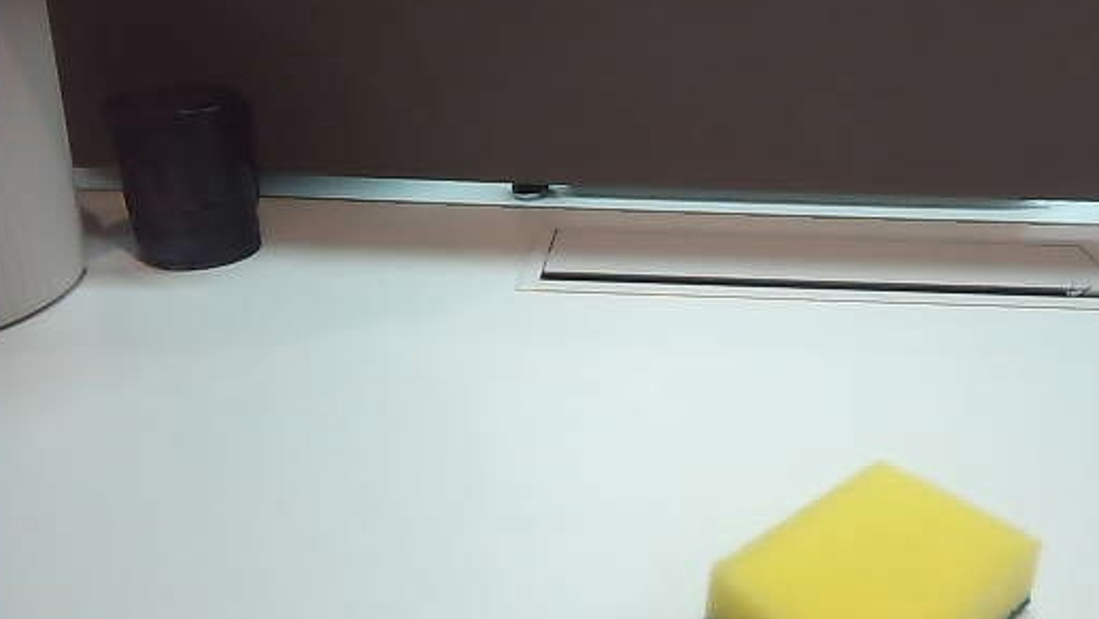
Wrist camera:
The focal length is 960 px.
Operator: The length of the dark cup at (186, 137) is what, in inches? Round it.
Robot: 4 inches.
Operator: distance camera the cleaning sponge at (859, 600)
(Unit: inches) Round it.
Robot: 12 inches.
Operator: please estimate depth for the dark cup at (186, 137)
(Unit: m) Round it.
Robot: 0.57 metres.
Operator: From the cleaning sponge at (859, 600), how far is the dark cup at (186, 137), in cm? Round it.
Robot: 47 centimetres.
